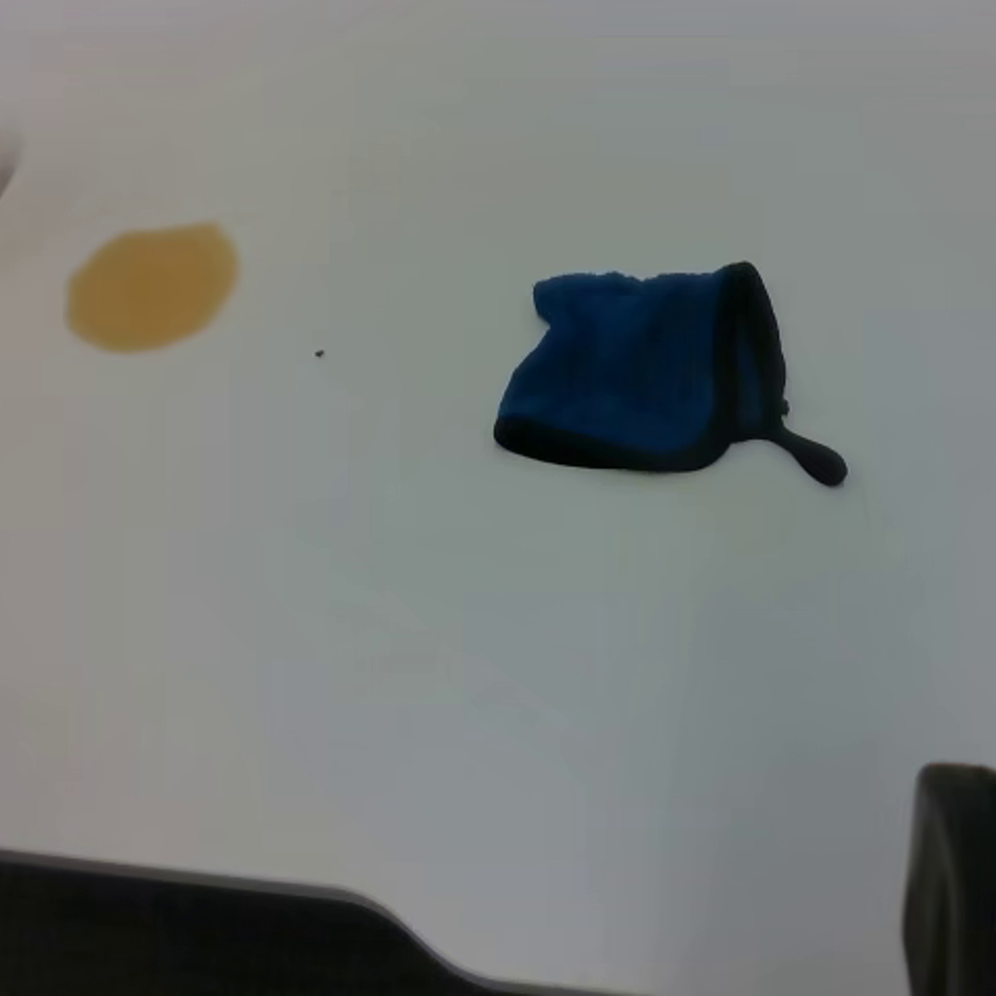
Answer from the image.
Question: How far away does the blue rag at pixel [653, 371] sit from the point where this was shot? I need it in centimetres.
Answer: It's roughly 58.0 cm from the lens.

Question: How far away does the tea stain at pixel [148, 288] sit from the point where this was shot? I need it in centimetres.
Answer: It's roughly 61.5 cm from the lens.

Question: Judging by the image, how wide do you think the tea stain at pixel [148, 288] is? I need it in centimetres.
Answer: It's about 8.0 cm across.

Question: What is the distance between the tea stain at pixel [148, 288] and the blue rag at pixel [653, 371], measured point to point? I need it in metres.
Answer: ~0.248 m

